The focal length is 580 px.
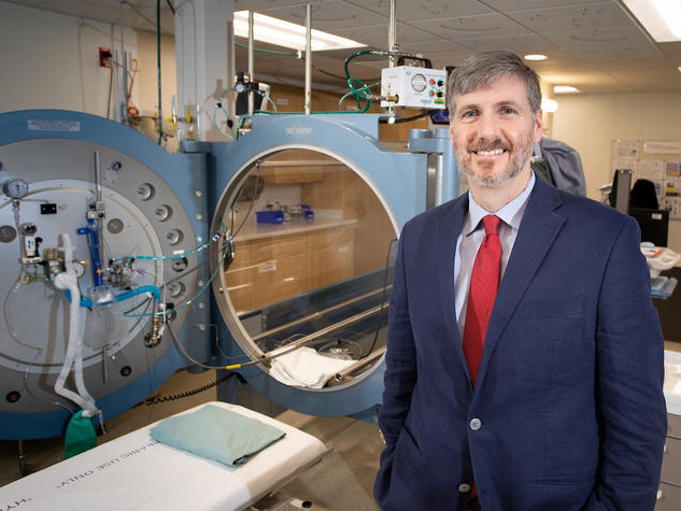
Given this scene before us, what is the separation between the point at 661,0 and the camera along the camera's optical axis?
344cm

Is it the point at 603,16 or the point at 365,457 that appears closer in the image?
the point at 365,457

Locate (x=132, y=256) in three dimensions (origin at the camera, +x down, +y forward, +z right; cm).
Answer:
(0, 222, -80)

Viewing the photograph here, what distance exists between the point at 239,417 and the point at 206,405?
233 mm

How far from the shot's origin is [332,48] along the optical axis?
4674 mm

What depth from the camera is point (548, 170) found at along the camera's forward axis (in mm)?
2473

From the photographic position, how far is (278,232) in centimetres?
295

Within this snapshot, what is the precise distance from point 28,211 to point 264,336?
3.74 feet

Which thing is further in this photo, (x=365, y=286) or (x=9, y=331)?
(x=365, y=286)

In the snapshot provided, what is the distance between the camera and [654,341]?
1.04 m

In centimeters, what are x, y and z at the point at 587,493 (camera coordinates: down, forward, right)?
(47, 114, 49)

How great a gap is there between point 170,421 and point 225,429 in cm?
23

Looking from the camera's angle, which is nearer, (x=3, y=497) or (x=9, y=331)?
(x=3, y=497)

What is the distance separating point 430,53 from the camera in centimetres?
488

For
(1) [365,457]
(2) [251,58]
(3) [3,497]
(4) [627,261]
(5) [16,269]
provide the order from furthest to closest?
(1) [365,457], (2) [251,58], (5) [16,269], (3) [3,497], (4) [627,261]

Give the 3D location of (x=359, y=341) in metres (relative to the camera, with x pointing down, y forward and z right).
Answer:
(0.41, 2.71, 0.09)

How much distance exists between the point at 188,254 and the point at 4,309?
2.26ft

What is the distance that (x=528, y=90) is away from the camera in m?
1.18

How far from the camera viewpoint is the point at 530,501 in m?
1.15

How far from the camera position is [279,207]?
3.01 meters

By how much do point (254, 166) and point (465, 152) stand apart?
4.41 ft

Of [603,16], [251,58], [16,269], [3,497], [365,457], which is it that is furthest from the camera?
[603,16]

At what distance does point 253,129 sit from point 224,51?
3.54ft
